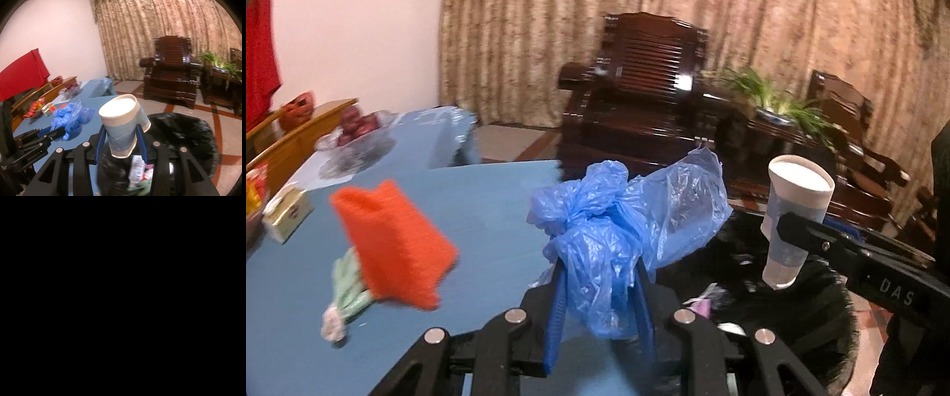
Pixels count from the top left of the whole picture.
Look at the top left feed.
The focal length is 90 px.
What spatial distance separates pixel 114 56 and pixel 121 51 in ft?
0.854

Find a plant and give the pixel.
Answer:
(217, 61)

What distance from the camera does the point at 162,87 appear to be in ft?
3.741

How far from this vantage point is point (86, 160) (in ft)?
0.200

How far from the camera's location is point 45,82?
1128 mm

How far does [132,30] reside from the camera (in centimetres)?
163.9

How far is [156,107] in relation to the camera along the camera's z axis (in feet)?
3.918

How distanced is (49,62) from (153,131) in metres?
2.062

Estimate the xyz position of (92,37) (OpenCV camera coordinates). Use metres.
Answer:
(-0.778, -1.776, 1.981)

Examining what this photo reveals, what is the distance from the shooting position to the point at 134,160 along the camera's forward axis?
29.0 cm

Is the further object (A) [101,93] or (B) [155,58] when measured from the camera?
(B) [155,58]

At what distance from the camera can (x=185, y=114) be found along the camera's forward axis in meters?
0.933

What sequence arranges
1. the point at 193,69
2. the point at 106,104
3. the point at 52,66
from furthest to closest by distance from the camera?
the point at 52,66 → the point at 193,69 → the point at 106,104

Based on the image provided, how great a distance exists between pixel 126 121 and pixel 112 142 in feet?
0.126

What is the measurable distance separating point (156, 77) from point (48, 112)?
4.336 feet

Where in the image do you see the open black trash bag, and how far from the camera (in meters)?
(181, 128), 0.271 meters

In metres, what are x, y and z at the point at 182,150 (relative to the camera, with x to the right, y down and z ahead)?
(0.054, 0.042, 0.060)

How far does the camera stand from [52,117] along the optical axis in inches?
21.86

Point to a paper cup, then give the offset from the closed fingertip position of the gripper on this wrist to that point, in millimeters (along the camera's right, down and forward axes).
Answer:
(122,125), offset (1, -11, -26)

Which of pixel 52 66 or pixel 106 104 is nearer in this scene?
pixel 106 104
